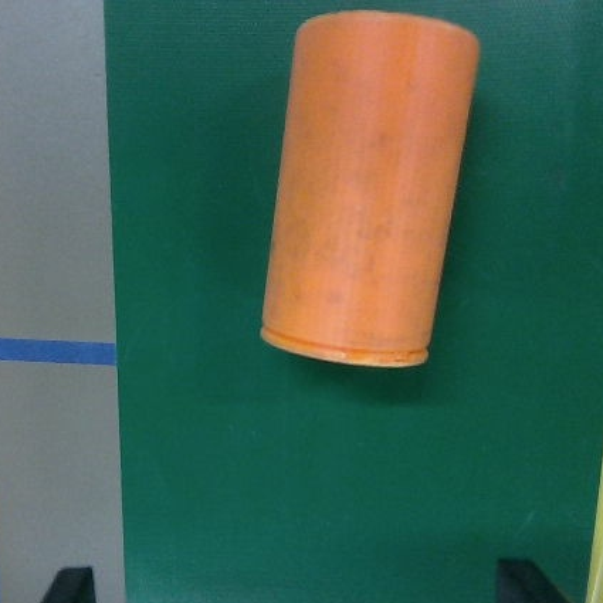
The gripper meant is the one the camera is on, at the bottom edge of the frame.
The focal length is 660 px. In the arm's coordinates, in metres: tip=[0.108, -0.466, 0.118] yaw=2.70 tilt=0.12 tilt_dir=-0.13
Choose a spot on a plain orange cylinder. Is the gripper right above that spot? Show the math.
Plain orange cylinder: pixel (379, 78)
Spot straight below the gripper: (298, 497)
Error right in the picture: about 0.021 m
Error up in the picture: about 0.117 m
Picture right, in the arm's axes = (cos(yaw), sin(yaw)) = (cos(2.70), sin(2.70)) = (-0.904, 0.427)
Picture up, in the arm's axes = (-sin(yaw), cos(yaw)) = (-0.427, -0.904)
Move = error right * picture right + error up * picture up = 0.021 * (-0.904, 0.427) + 0.117 * (-0.427, -0.904) = (-0.069, -0.097) m
New position = tip + move = (0.108, -0.466) + (-0.069, -0.097) = (0.039, -0.563) m
Distance to move = sqrt((-0.069)^2 + (-0.097)^2) = 0.119 m
Lined up (within 0.02 m)? 0.119 >= 0.02, so no
